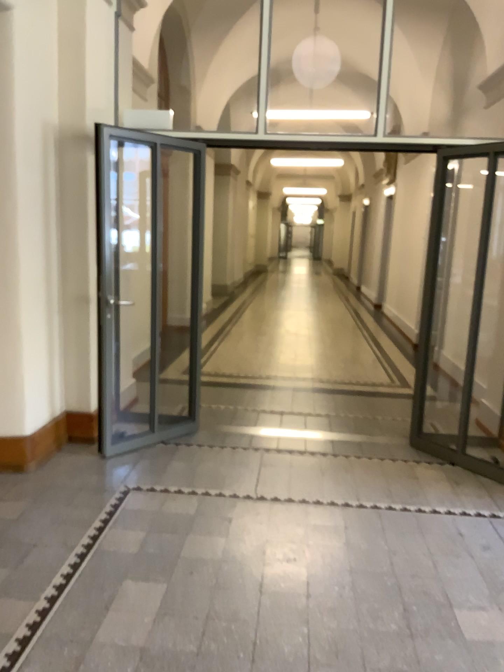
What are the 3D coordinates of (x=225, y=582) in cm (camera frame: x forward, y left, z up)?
(247, 11, -111)

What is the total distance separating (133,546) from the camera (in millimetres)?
2732

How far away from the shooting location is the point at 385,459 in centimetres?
391

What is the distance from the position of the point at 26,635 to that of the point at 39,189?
2.50 meters

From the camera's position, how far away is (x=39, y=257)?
356 cm

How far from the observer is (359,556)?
2.72 m

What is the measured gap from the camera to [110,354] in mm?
3615

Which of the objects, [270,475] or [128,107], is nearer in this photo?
[270,475]

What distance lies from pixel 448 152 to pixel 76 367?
2958 mm

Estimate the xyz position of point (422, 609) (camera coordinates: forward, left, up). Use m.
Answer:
(2.35, -0.71, -1.16)

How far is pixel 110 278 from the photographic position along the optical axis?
11.5 feet

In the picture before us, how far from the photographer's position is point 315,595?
2.42 metres

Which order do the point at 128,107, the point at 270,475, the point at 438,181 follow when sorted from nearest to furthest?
the point at 270,475 → the point at 438,181 → the point at 128,107

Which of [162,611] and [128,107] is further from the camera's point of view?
[128,107]

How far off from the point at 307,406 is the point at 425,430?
1.05 meters

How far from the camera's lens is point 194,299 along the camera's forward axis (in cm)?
430

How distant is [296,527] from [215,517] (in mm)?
434

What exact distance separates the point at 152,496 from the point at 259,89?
2836mm

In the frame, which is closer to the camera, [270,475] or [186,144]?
[270,475]

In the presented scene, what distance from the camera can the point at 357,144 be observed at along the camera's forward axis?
3.99 meters

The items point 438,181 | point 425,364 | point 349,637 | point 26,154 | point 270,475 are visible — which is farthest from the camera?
point 425,364

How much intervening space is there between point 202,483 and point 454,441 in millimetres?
1890

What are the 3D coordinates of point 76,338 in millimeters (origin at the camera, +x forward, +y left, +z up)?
(3914, 1204, -69)
